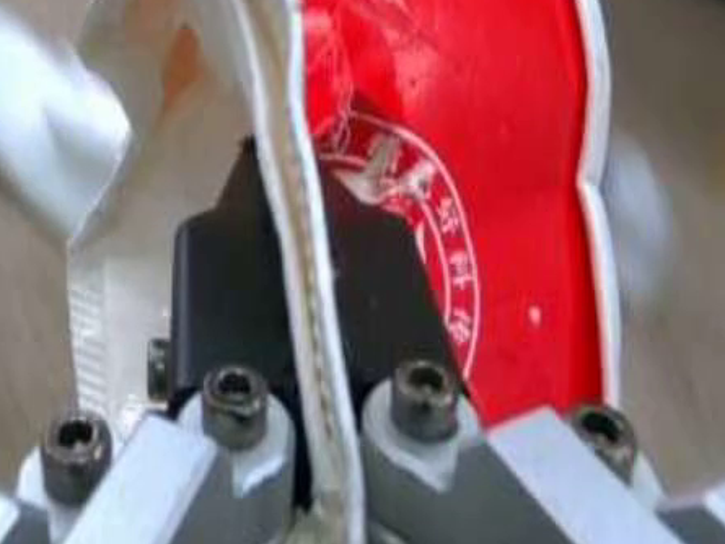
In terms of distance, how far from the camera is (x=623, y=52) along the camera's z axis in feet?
3.374

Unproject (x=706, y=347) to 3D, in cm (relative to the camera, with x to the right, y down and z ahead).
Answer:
(24.3, 3.9, 63.2)

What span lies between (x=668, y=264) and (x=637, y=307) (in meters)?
0.074

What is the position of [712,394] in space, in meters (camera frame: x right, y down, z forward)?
(0.232, 0.061, 0.594)

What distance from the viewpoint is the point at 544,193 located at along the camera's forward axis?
160mm

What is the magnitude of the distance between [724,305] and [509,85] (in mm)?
575

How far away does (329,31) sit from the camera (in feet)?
0.464

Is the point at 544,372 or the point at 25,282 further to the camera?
the point at 25,282

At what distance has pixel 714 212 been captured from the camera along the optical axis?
2.569 feet

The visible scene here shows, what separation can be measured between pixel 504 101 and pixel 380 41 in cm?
2.7

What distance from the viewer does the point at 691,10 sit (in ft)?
3.975

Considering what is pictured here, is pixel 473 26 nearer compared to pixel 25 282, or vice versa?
pixel 473 26

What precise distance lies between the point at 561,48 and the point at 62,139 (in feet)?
1.411

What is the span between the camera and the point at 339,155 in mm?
139

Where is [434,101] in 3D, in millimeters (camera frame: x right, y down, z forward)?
(13, -24, 150)

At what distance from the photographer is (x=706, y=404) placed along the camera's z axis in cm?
58.4

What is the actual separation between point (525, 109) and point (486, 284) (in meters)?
0.029

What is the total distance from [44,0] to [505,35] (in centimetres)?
70.3

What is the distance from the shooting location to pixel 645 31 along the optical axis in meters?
1.102

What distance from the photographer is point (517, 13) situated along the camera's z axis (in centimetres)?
16.3
